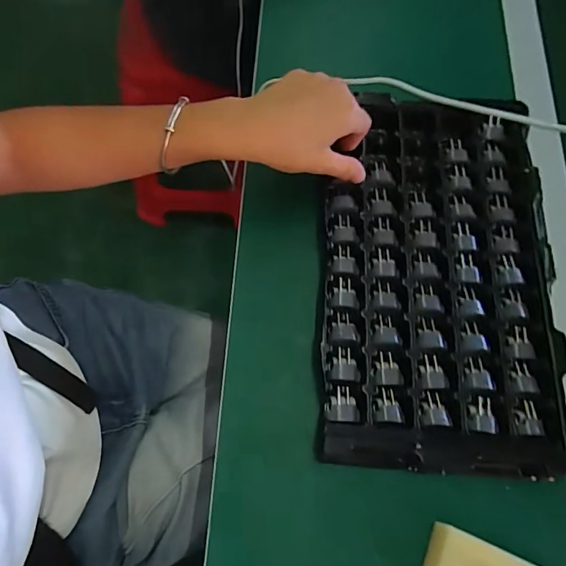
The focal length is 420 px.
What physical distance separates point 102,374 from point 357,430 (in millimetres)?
299

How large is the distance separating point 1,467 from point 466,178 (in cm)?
47.1

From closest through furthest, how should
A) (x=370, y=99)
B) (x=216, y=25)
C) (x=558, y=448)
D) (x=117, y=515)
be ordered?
1. (x=558, y=448)
2. (x=117, y=515)
3. (x=370, y=99)
4. (x=216, y=25)

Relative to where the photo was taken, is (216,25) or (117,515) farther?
(216,25)

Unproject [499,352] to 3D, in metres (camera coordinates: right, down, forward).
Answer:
(0.182, 0.062, 0.382)

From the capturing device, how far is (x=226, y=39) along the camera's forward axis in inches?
33.47

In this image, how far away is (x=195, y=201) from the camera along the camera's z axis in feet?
3.693

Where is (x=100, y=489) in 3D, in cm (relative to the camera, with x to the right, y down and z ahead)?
(-18.9, 21.5, 39.4)

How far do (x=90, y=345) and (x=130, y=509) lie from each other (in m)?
0.188

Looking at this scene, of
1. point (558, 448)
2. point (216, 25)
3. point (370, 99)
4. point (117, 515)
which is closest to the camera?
point (558, 448)

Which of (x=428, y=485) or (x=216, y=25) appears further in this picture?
(x=216, y=25)

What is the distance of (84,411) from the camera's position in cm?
39.1

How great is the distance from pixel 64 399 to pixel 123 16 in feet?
3.163

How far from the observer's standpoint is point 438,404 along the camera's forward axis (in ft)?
1.171

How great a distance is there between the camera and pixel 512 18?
0.896 metres

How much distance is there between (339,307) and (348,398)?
3.16 inches

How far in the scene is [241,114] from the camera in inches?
14.35

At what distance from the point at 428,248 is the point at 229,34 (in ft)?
2.150

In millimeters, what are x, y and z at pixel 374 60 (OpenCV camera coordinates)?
(148, -374, 781)

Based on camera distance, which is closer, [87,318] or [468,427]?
[468,427]

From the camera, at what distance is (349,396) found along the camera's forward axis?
0.355 meters

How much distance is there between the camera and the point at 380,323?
38.5 centimetres

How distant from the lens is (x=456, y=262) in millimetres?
411
